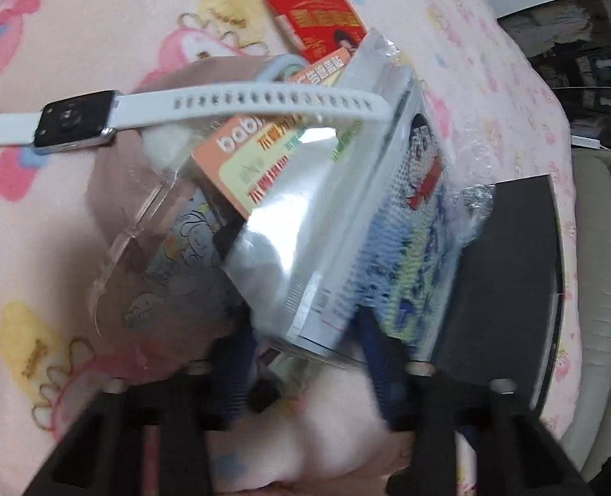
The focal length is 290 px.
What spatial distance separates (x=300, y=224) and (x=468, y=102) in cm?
31.8

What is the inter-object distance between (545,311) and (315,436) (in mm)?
186

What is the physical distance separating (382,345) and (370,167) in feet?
0.219

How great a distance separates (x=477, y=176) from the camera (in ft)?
0.895

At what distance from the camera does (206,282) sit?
0.101 metres

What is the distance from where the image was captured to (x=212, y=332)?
0.357 feet

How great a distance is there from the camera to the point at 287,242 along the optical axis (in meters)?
0.095

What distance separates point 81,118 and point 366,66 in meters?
0.127

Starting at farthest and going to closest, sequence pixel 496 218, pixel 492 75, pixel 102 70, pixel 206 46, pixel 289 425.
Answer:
pixel 492 75 → pixel 496 218 → pixel 289 425 → pixel 206 46 → pixel 102 70

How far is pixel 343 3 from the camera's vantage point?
15.0cm

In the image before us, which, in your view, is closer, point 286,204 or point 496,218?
point 286,204

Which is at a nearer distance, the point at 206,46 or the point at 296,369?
the point at 206,46

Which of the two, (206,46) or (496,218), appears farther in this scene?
(496,218)

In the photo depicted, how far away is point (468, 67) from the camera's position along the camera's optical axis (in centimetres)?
29.5

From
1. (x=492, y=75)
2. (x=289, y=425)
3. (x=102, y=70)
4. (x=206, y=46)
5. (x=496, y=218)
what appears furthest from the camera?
(x=492, y=75)

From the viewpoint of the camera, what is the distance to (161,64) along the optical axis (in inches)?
3.59

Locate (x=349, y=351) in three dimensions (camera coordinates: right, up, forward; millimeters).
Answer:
(18, -43, 114)

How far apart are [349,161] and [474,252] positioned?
19.0 cm

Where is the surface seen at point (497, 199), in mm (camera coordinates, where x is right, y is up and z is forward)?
(192, 47, 236)

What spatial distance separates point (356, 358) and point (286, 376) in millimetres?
38

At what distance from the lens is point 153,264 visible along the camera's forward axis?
0.090 meters

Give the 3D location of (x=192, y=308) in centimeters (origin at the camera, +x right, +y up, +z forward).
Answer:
(-4.4, -2.3, 10.2)

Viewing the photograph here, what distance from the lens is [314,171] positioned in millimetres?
100
